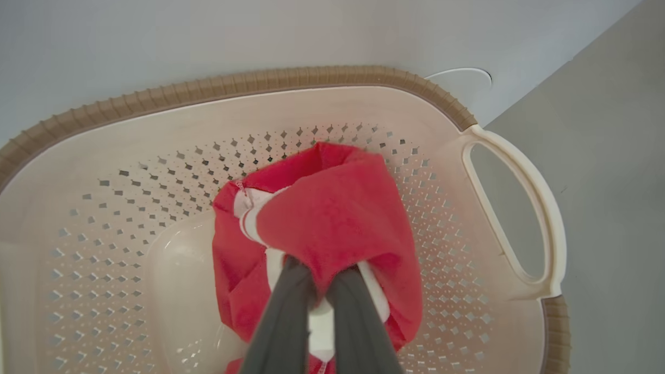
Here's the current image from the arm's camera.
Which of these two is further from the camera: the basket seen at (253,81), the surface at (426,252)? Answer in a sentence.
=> Comparing the basket seen at (253,81) with the surface at (426,252), the object at greater depth is the surface at (426,252).
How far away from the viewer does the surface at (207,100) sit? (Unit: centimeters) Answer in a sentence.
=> From the lens, the surface at (207,100) is about 14 cm away.
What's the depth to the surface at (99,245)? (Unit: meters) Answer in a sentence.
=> From where the picture was taken, the surface at (99,245) is about 0.18 m away.
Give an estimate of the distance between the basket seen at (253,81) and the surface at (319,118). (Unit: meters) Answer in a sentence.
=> In the real scene, the basket seen at (253,81) and the surface at (319,118) are separated by 0.05 m, point to point.
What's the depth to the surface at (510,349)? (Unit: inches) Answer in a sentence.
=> The distance between the lens and the surface at (510,349) is 6 in.
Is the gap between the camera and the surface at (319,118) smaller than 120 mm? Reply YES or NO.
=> NO.
